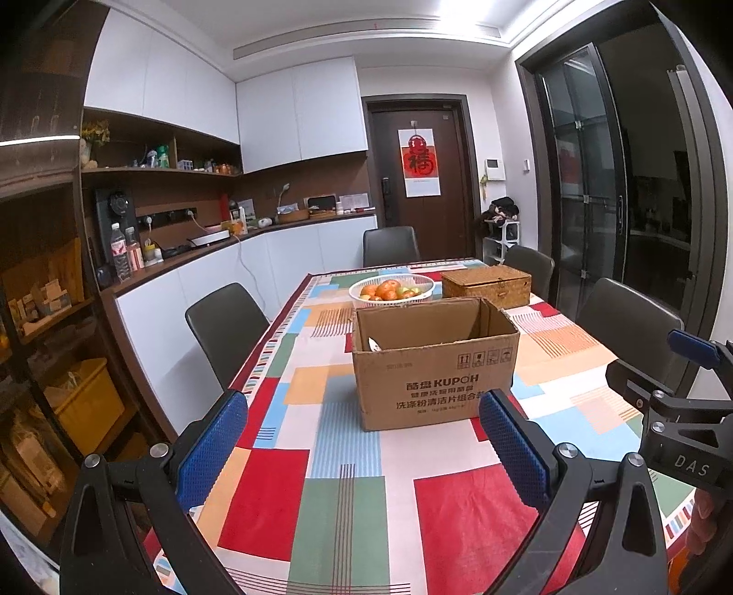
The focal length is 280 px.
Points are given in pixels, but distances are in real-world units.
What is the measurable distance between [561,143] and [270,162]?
2.144m

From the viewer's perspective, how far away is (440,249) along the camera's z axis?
8.552 ft

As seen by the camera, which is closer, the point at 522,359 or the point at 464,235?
the point at 522,359

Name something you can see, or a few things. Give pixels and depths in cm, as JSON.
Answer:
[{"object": "cardboard box", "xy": [435, 362], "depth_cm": 34.8}]

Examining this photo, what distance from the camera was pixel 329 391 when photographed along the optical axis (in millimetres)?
513

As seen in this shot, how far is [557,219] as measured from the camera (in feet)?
5.286

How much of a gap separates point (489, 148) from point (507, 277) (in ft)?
6.692

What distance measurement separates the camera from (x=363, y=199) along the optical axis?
7.274ft

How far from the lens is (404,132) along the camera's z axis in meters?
2.178

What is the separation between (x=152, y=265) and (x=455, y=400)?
139.2 cm

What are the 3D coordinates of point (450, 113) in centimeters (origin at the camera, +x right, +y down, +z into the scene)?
(81.2, -185.8, 207.7)

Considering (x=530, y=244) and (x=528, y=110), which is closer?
(x=528, y=110)

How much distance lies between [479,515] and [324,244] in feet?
6.805

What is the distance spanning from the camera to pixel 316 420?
1.448ft

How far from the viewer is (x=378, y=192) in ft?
7.461

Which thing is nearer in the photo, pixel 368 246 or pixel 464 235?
pixel 368 246

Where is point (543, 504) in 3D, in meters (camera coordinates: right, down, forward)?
(0.051, 0.055, 0.053)

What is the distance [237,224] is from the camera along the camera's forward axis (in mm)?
1751
